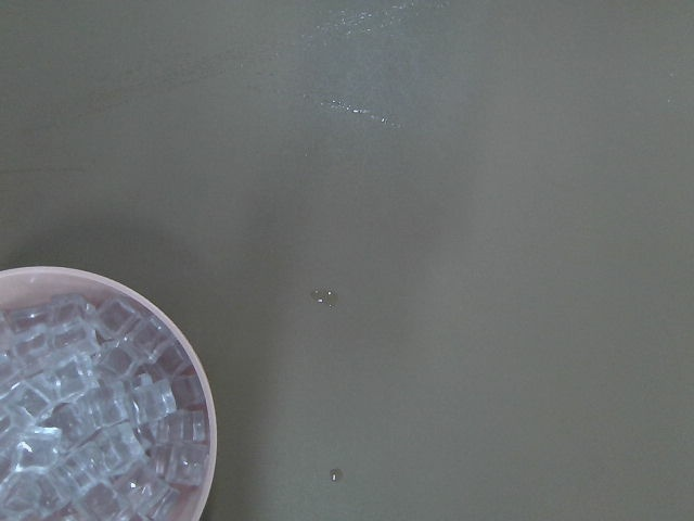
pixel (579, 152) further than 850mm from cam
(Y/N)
N.
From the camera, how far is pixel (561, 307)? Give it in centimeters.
40.7cm from the camera.
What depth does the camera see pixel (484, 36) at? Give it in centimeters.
It's roughly 42.7cm from the lens.
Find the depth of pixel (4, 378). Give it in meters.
0.313m.
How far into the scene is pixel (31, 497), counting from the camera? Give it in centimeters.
30.0cm from the camera.
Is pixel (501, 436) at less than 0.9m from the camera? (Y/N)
Y.
